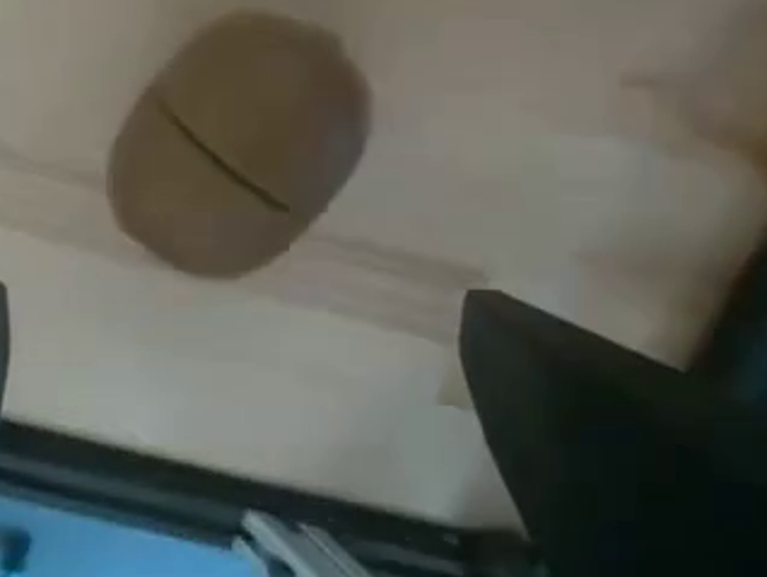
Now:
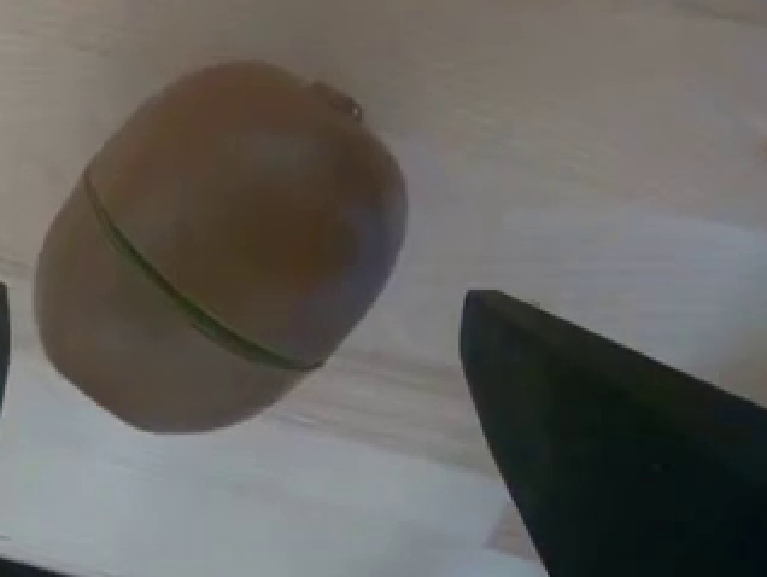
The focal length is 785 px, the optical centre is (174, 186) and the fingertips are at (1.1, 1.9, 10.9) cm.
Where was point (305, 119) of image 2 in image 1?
[305, 43]
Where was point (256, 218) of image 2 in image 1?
[277, 108]
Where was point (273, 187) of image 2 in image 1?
[287, 87]
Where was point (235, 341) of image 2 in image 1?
[261, 193]
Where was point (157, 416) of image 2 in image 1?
[203, 263]
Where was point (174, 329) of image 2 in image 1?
[220, 186]
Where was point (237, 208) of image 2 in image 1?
[265, 102]
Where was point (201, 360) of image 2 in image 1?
[236, 207]
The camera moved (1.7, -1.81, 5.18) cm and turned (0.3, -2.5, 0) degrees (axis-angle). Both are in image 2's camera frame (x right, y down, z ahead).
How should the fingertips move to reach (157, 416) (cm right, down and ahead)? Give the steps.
Match in image 1: (203, 263)
Lens distortion: small
Without the rotation = (203, 263) rotated by (-0.3, 2.5, 0) degrees = (237, 267)
Parallax in y = 267 - 416 = -149 px
Pixels from centre = 267 - 186 = 81 px
Depth = (focal length * move down - pixels from centre * move ahead) / parallax = (785 * (-1.81) - 81 * 5.18) / (-149) = (-1420.85 - 419.58) / (-149) = -1840.43 / (-149) = 12.4 cm
Right of the camera = (x - centre x) * depth / focal length = (157 - 174) * 12.4 / 785 = -0.3 cm
Down from the camera = (y - centre y) * depth / focal length = (416 - 186) * 12.4 / 785 = 3.6 cm
From the fingertips = (right, down, depth) - fingertips = (-0.3, 3.6, 12.4) - (1.1, 1.9, 10.9) = (-1.4, 1.7, 1.5) cm
Would closing now pinch that exact spot? no
